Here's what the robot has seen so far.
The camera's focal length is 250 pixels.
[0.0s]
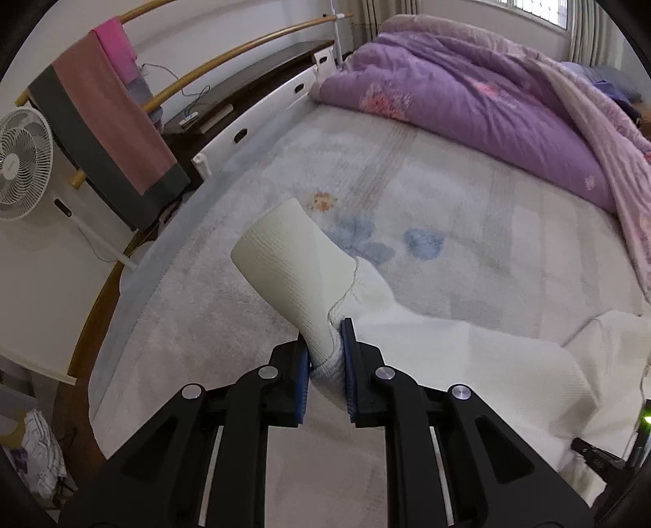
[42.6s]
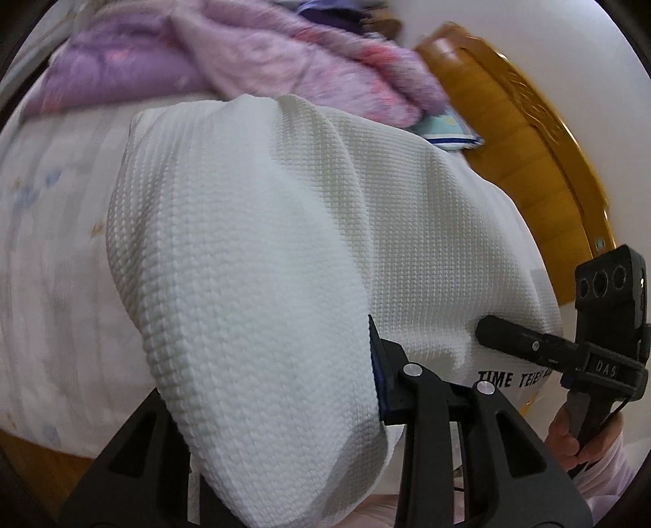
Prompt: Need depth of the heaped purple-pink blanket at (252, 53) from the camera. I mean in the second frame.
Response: 542 mm.

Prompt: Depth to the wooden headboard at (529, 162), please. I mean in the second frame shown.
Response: 802 mm.

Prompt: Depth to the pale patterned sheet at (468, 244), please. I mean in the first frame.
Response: 321 mm.

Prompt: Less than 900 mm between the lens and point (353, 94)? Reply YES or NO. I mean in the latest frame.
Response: YES.

